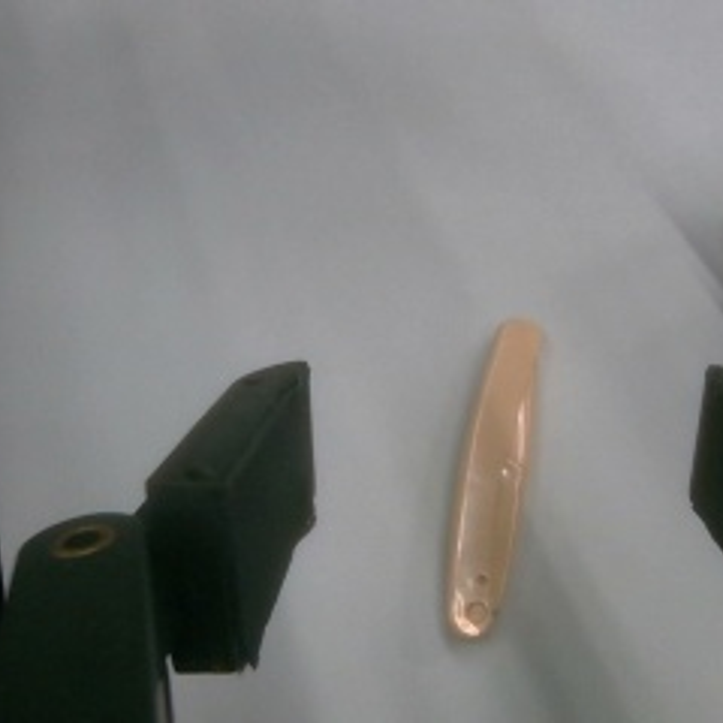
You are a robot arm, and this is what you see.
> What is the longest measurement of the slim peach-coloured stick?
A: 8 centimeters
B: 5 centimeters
A: 8 centimeters
